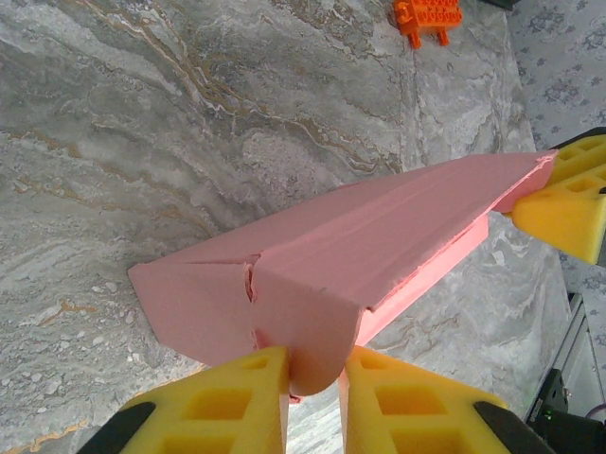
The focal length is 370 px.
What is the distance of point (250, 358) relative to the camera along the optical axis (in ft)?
0.27

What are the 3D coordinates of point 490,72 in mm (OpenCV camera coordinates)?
(246, -209, 495)

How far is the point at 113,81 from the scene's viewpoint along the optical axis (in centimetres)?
17.9

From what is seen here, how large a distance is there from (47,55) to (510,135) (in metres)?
0.54

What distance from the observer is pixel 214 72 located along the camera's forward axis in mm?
216

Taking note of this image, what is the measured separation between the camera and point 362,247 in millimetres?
114

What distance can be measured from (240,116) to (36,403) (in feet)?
0.57

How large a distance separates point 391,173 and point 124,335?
24.0 cm

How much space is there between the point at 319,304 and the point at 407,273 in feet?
0.08

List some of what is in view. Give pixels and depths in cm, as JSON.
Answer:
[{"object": "paper box", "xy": [379, 246], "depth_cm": 11.4}]

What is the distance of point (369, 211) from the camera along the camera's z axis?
146mm

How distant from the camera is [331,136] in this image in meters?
0.28

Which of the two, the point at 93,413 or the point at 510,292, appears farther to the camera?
the point at 510,292

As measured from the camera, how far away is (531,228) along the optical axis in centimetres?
18.1

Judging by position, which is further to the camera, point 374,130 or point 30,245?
point 374,130

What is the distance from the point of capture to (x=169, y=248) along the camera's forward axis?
0.19 metres

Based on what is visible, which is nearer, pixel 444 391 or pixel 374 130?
pixel 444 391

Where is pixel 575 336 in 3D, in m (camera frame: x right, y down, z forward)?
(0.461, 0.187, 0.632)
